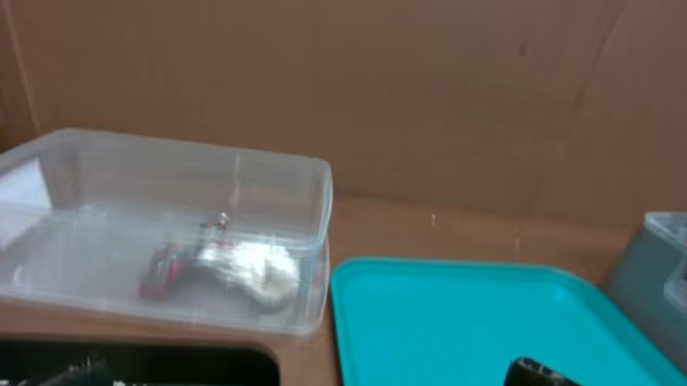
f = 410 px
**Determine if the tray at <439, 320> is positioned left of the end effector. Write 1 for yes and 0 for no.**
0

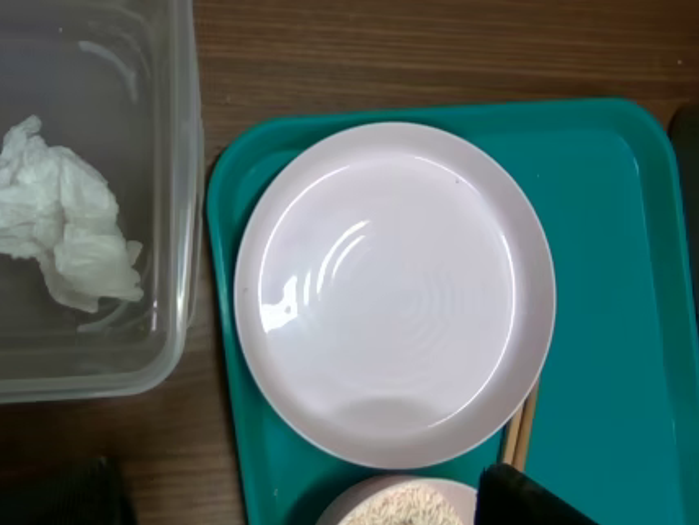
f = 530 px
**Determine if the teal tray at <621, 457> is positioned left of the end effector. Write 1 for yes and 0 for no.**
0

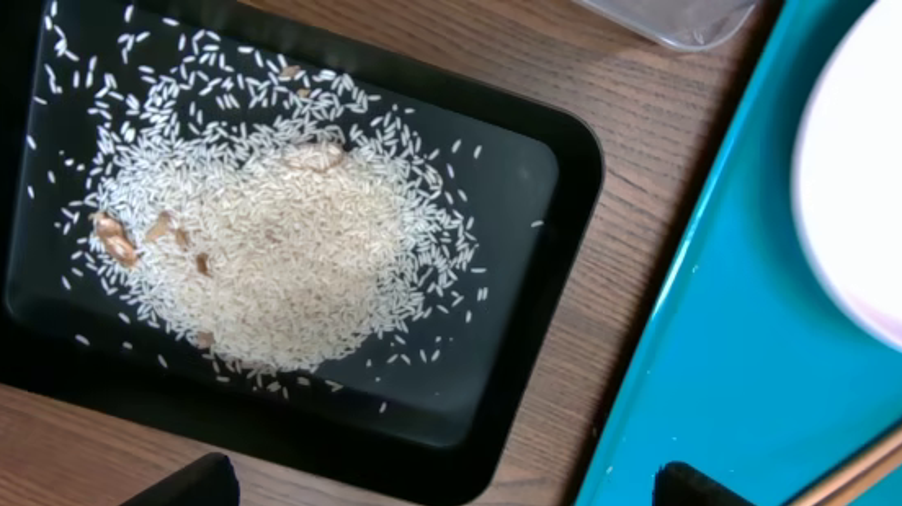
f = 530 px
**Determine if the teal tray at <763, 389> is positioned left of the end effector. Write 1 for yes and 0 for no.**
0

